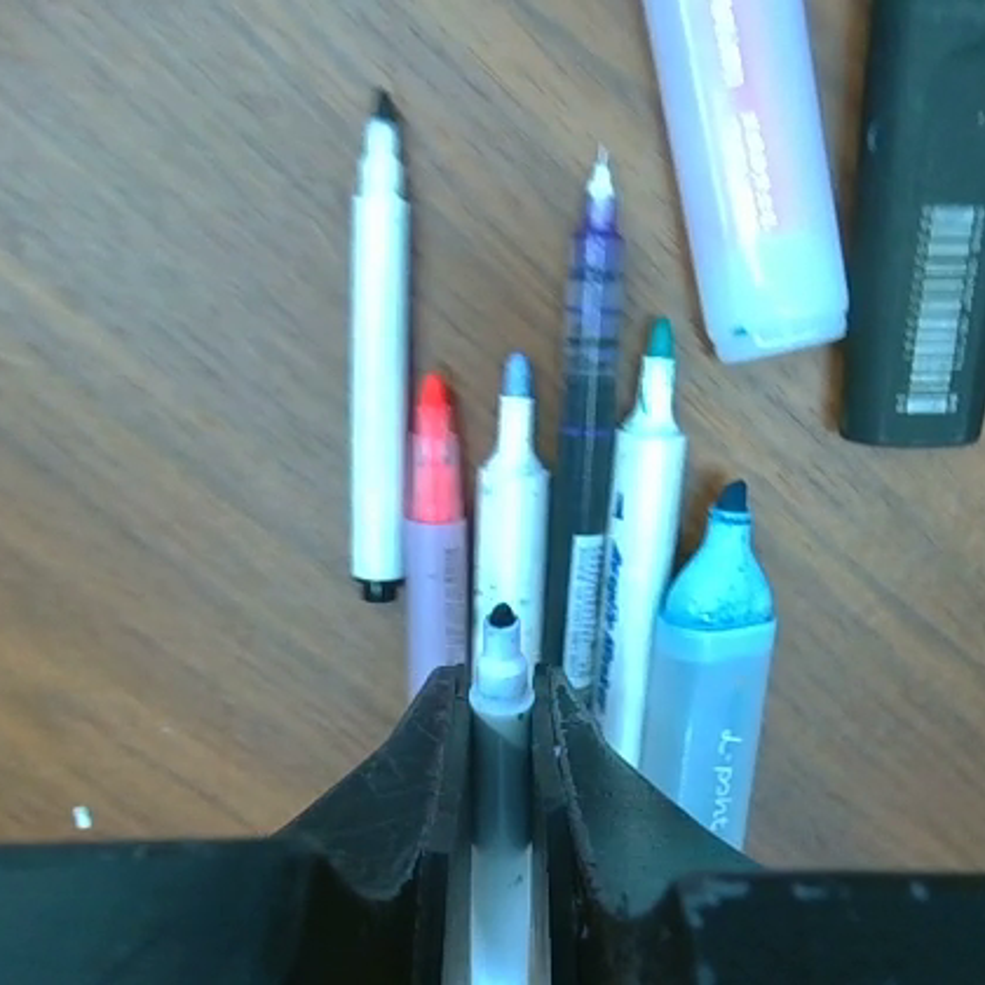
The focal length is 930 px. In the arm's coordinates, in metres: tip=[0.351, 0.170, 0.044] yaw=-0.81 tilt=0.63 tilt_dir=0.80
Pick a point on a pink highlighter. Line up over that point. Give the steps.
Pink highlighter: at (437, 540)
Where the gripper would land: (502, 688)
Gap right in the image ≈ -0.013 m
Gap up in the image ≈ 0.020 m
Image right, in the arm's axes = (cos(yaw), sin(yaw)) = (cos(-0.81), sin(-0.81)) = (0.689, -0.724)
Image up, in the arm's axes = (-sin(yaw), cos(yaw)) = (0.724, 0.689)
Move = gap right × image right + gap up × image up = -0.013 × (0.689, -0.724) + 0.020 × (0.724, 0.689) = (0.006, 0.023) m
Goal = tip + move = (0.351, 0.170) + (0.006, 0.023) = (0.357, 0.193) m
Distance to move = √(0.006² + 0.023²) = 0.024 m
Lined up already (within 0.02 m)? 0.024 ≥ 0.02, so no
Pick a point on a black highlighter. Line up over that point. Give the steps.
Black highlighter: at (943, 212)
Where the gripper would land: (502, 688)
Gap right in the image ≈ 0.069 m
Gap up in the image ≈ 0.074 m
Image right, in the arm's axes = (cos(yaw), sin(yaw)) = (cos(-0.81), sin(-0.81)) = (0.689, -0.724)
Image up, in the arm's axes = (-sin(yaw), cos(yaw)) = (0.724, 0.689)
Move = gap right × image right + gap up × image up = 0.069 × (0.689, -0.724) + 0.074 × (0.724, 0.689) = (0.101, 0.001) m
Goal = tip + move = (0.351, 0.170) + (0.101, 0.001) = (0.452, 0.171) m
Distance to move = √(0.101² + 0.001²) = 0.101 m
Lined up already (within 0.02 m)? 0.101 ≥ 0.02, so no
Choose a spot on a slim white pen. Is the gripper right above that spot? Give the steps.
Slim white pen: at (498, 676)
Where the gripper would land: (502, 688)
Gap right in the image ≈ 0.000 m
Gap up in the image ≈ 0.012 m
Image right, in the arm's axes = (cos(yaw), sin(yaw)) = (cos(-0.81), sin(-0.81)) = (0.689, -0.724)
Image up, in the arm's axes = (-sin(yaw), cos(yaw)) = (0.724, 0.689)
Move = gap right × image right + gap up × image up = 0.000 × (0.689, -0.724) + 0.012 × (0.724, 0.689) = (0.009, 0.008) m
Goal = tip + move = (0.351, 0.170) + (0.009, 0.008) = (0.360, 0.178) m
Distance to move = √(0.009² + 0.008²) = 0.012 m
Lined up (within 0.02 m)? 0.012 < 0.02, so yes
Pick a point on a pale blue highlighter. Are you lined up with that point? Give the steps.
Pale blue highlighter: at (709, 657)
Where the gripper would land: (502, 688)
Gap right in the image ≈ 0.036 m
Gap up in the image ≈ 0.000 m
Image right, in the arm's axes = (cos(yaw), sin(yaw)) = (cos(-0.81), sin(-0.81)) = (0.689, -0.724)
Image up, in the arm's axes = (-sin(yaw), cos(yaw)) = (0.724, 0.689)
Move = gap right × image right + gap up × image up = 0.036 × (0.689, -0.724) + 0.000 × (0.724, 0.689) = (0.025, -0.026) m
Goal = tip + move = (0.351, 0.170) + (0.025, -0.026) = (0.376, 0.144) m
Distance to move = √(0.025² + (-0.026)²) = 0.036 m
Lined up (within 0.02 m)? 0.036 ≥ 0.02, so no
